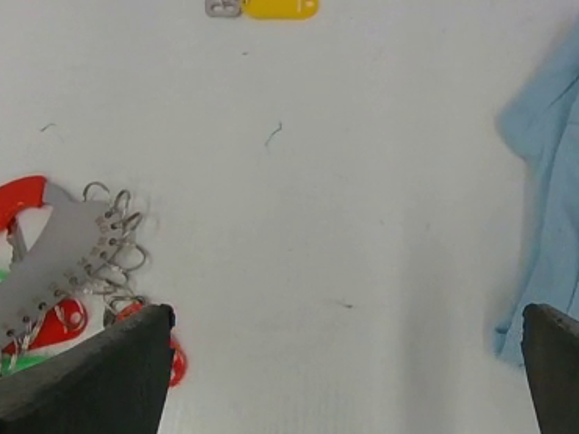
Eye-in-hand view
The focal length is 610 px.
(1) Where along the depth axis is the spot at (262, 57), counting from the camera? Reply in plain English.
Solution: Roughly 38.1 cm from the viewpoint.
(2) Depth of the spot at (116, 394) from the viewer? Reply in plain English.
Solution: The spot at (116, 394) sits about 11.5 cm away.
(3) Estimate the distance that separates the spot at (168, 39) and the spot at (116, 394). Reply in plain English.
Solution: Best guess: 31.4 cm.
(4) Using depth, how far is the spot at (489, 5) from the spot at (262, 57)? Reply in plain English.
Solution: About 14.6 cm, straight-line.
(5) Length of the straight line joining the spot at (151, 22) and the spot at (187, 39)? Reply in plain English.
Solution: Just about 2.7 cm.
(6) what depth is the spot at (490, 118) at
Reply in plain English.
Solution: 35.2 cm.
